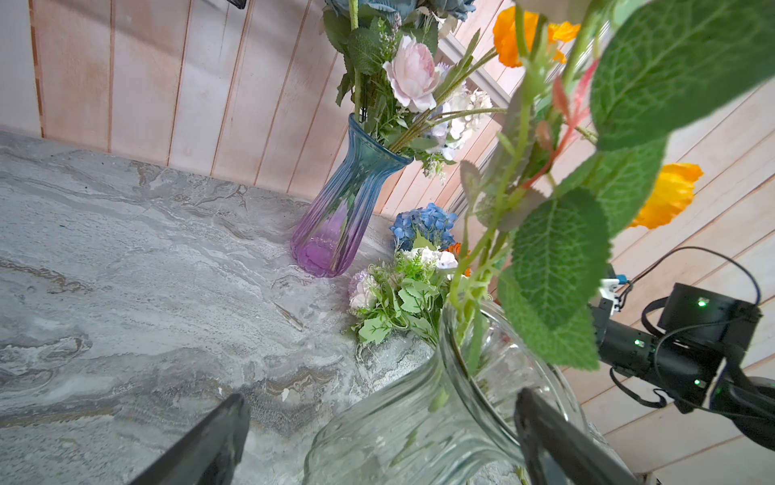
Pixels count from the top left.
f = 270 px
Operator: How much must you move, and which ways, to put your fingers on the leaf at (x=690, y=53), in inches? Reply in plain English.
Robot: You'd move 3 inches to the right, 4 inches up and 0 inches forward.
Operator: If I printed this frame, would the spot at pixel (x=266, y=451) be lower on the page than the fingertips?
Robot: Yes.
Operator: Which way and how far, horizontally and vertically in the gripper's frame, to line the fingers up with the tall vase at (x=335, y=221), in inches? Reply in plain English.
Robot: Aligning the claw with the tall vase at (x=335, y=221) in the end effector's frame takes 3 inches to the left and 2 inches down.
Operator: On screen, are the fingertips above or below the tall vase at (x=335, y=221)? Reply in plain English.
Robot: In the image, the fingertips are below the tall vase at (x=335, y=221).
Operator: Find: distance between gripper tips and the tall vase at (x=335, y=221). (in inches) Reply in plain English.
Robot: 12 inches.
